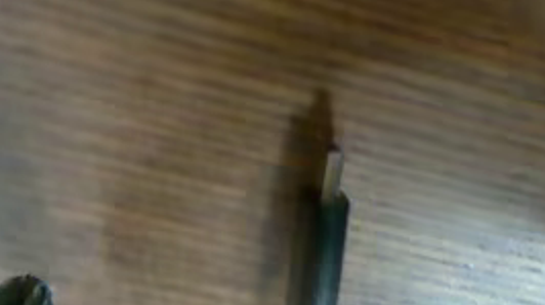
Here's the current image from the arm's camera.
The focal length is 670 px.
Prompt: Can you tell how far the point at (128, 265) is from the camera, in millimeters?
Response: 114 millimeters.

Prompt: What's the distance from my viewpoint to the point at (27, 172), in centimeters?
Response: 10.8 centimeters.

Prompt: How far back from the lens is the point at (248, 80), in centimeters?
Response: 9.8 centimeters.

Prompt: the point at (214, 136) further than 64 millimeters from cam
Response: Yes.

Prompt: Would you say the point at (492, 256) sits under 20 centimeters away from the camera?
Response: Yes.

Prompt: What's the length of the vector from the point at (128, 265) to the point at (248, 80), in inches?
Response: 1.5 inches.

